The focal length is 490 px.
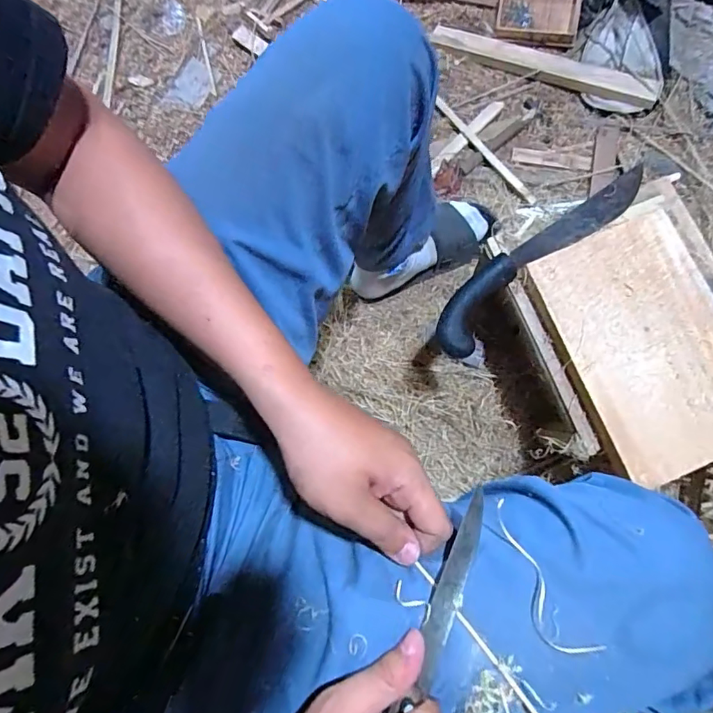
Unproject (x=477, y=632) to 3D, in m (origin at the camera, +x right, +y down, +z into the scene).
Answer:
(0.077, 0.168, 0.319)

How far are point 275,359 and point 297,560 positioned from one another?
15.5cm

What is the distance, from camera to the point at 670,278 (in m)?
0.548

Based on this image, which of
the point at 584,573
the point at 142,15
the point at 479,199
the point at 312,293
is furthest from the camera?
the point at 142,15

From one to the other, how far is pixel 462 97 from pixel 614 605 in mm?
917

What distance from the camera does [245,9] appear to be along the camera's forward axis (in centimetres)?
95.5

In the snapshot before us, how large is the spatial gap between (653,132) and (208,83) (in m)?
0.877

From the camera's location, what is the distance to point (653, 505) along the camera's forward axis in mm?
331

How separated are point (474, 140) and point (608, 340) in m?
0.533

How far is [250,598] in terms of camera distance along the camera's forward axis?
0.372m

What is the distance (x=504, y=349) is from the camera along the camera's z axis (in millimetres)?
744

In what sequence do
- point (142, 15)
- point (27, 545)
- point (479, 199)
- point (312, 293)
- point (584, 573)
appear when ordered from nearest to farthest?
point (27, 545)
point (584, 573)
point (312, 293)
point (479, 199)
point (142, 15)

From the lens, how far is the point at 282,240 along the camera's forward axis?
1.340 ft

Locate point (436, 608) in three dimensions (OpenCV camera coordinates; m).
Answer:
(0.052, 0.154, 0.322)

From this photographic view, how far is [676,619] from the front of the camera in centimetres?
28.7

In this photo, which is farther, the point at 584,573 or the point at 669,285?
the point at 669,285

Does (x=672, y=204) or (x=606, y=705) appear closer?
(x=606, y=705)

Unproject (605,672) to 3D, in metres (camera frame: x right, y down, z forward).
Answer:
(0.146, 0.180, 0.293)

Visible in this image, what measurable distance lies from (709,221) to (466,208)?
0.450m

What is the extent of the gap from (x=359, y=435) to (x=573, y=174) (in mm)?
780

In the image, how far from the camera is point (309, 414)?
1.048 feet

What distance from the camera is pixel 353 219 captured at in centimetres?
44.6

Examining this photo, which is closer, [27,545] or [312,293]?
[27,545]
